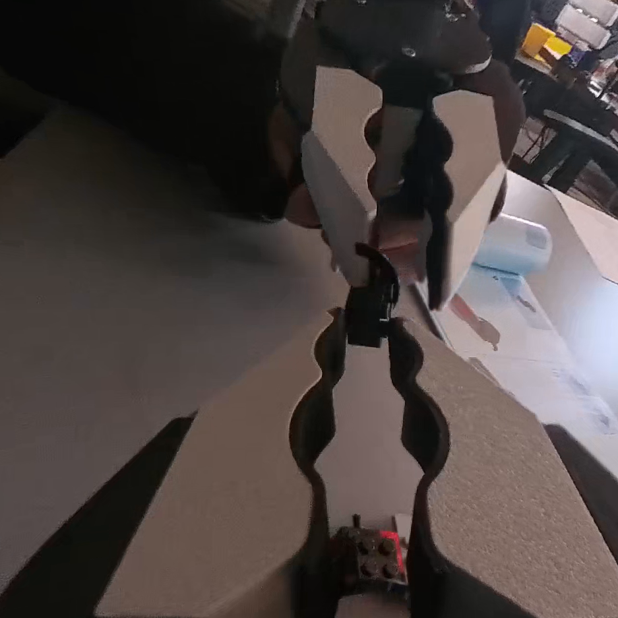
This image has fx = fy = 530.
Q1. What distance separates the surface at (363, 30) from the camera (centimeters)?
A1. 22.4 centimeters

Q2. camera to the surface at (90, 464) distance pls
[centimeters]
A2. 18.7 centimeters

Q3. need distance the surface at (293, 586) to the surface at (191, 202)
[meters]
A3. 0.286 meters

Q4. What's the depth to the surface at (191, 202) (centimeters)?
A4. 32.8 centimeters

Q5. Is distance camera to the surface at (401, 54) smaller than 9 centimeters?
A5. No

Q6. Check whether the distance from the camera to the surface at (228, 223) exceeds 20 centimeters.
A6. Yes

